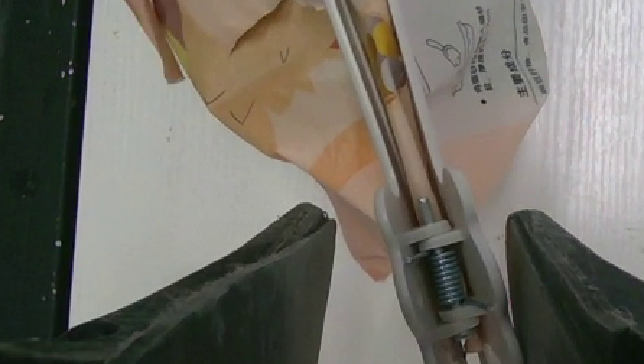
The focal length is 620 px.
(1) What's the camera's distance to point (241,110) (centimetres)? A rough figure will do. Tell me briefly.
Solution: Somewhere near 21 centimeters.
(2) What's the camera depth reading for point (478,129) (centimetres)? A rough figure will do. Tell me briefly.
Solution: 19 centimeters, roughly.
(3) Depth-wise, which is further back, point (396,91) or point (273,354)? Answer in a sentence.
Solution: The more distant is point (396,91).
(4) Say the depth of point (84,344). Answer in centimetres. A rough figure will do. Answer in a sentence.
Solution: It's about 7 centimeters away.
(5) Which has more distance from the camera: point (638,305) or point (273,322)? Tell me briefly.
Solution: Point (273,322).
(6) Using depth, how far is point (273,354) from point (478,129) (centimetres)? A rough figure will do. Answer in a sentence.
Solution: They're about 11 centimeters apart.
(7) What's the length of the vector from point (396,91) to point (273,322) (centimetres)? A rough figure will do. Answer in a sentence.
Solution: It comes to 6 centimeters.
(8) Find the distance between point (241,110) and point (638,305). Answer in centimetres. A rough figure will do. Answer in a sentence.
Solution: The distance is about 15 centimeters.
